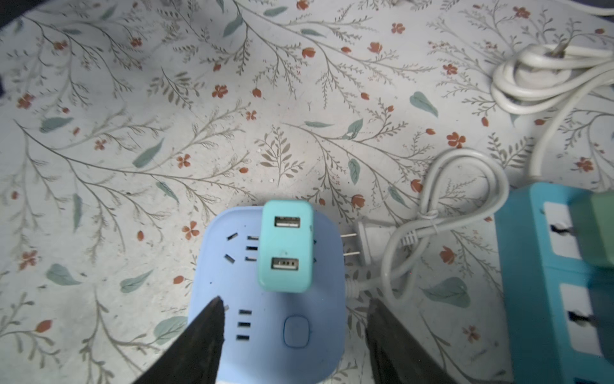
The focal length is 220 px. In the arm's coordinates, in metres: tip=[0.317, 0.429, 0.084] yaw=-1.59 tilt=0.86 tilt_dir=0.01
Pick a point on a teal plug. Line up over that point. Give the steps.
Teal plug: at (285, 249)
Going straight down, the gripper lands at: (295, 301)
Offset right in the picture ≈ -0.003 m
Offset up in the picture ≈ 0.025 m
Picture right, in the arm's axes = (cos(yaw), sin(yaw)) = (cos(-1.59), sin(-1.59)) = (-0.019, -1.000)
Picture up, in the arm's axes = (-sin(yaw), cos(yaw)) = (1.000, -0.019)
Move = offset right × picture right + offset up × picture up = -0.003 × (-0.019, -1.000) + 0.025 × (1.000, -0.019) = (0.025, 0.003) m
Target = tip + move = (0.317, 0.429) + (0.025, 0.003) = (0.342, 0.432) m
Length of the move = √(0.025² + 0.003²) = 0.025 m
Already lined up (within 0.02 m)? 0.025 ≥ 0.02, so no
